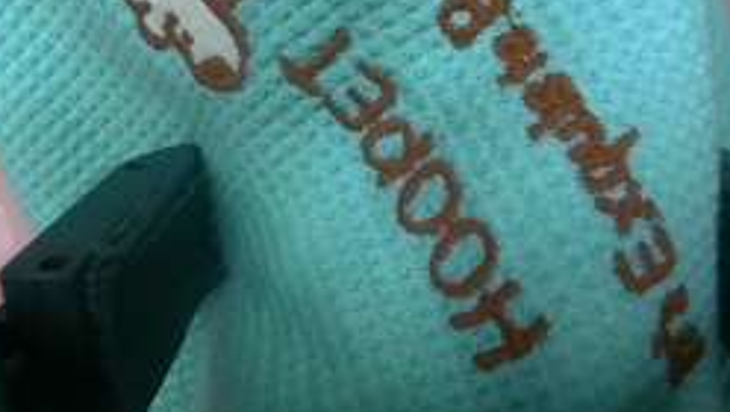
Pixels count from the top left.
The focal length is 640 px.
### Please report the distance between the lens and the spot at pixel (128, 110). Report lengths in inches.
approx. 3.5 in

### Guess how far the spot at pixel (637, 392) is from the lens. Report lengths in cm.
approx. 7.5 cm

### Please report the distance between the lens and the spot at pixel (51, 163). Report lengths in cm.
approx. 9.4 cm

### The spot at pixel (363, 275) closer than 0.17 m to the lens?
yes

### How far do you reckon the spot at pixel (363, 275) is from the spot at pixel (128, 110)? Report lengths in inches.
approx. 1.6 in

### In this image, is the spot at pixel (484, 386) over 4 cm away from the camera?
yes

